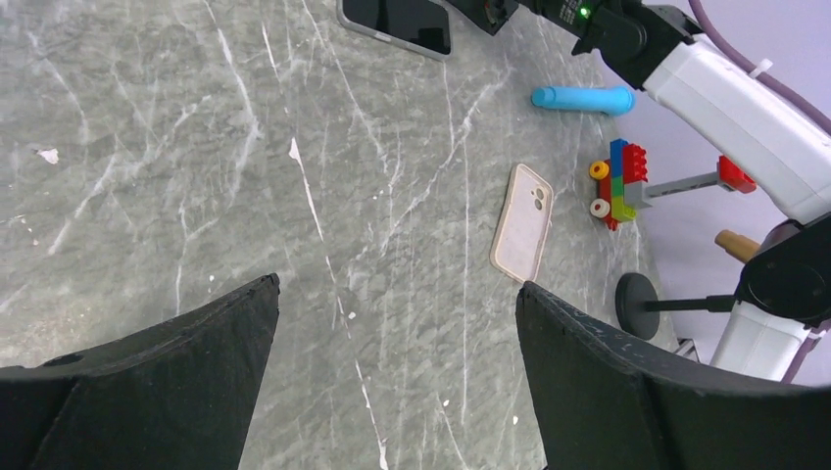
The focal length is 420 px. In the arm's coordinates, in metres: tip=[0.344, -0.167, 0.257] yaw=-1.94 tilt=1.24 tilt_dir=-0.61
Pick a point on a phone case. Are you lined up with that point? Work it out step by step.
Phone case: pixel (353, 26)
Spot straight below the gripper: (238, 325)
Error right in the image ≈ 0.075 m
Error up in the image ≈ 0.316 m
Image right, in the arm's axes = (cos(yaw), sin(yaw)) = (cos(-1.94), sin(-1.94)) = (-0.361, -0.933)
Image up, in the arm's axes = (-sin(yaw), cos(yaw)) = (0.933, -0.361)
Move = error right × image right + error up × image up = 0.075 × (-0.361, -0.933) + 0.316 × (0.933, -0.361) = (0.268, -0.184) m
Target = tip + move = (0.344, -0.167) + (0.268, -0.184) = (0.612, -0.351) m
Distance to move = √(0.268² + (-0.184)²) = 0.325 m
Lined up (within 0.02 m)? 0.325 ≥ 0.02, so no
